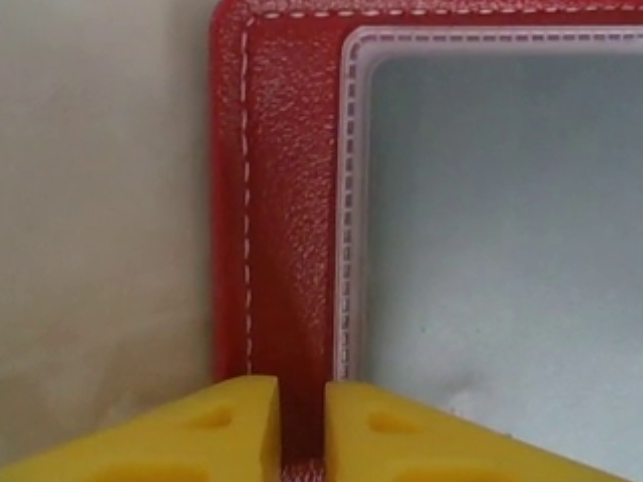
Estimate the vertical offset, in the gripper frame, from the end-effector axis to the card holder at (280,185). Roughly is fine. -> Up 3 centimetres
